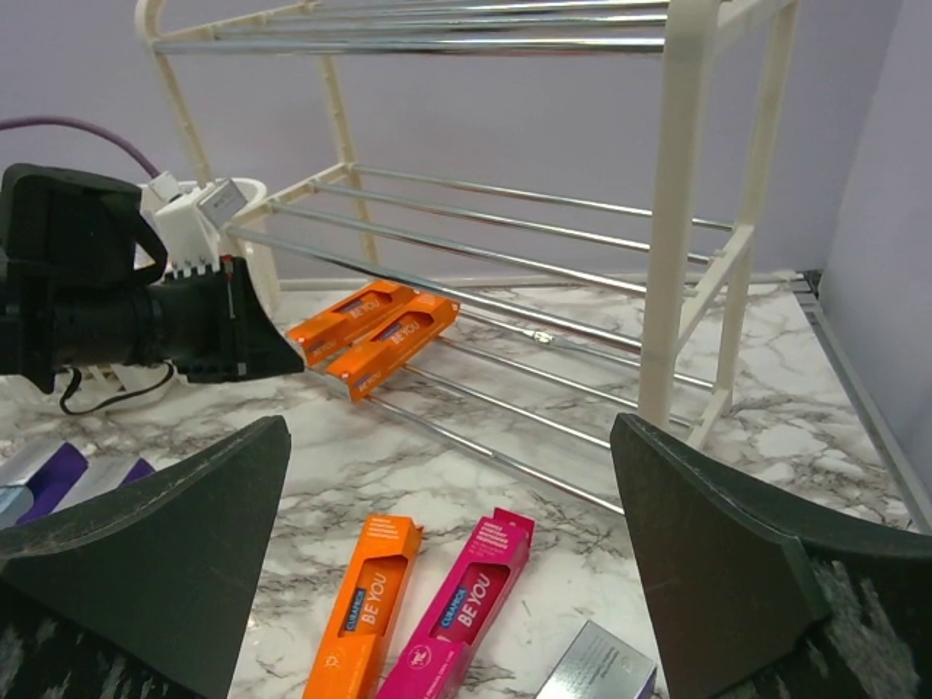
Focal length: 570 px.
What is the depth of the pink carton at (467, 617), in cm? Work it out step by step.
Physical size ≈ 4.1 cm
Opposite edges: (435, 598), (487, 628)
Size in the image = sqrt((487 - 435)^2 + (628 - 598)^2) = 60 px
Distance from the camera = focal length * physical size / size in the image = 570 * 4.1 / 60 = 39.0 cm
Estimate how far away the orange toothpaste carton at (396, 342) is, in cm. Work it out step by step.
Physical size ≈ 4.7 cm
Opposite edges: (381, 324), (409, 358)
Size in the image = sqrt((409 - 381)^2 + (358 - 324)^2) = 44 px
Distance from the camera = focal length * physical size / size in the image = 570 * 4.7 / 44 = 60.9 cm
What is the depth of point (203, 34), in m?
0.48
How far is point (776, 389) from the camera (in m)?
0.56
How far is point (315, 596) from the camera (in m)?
0.44
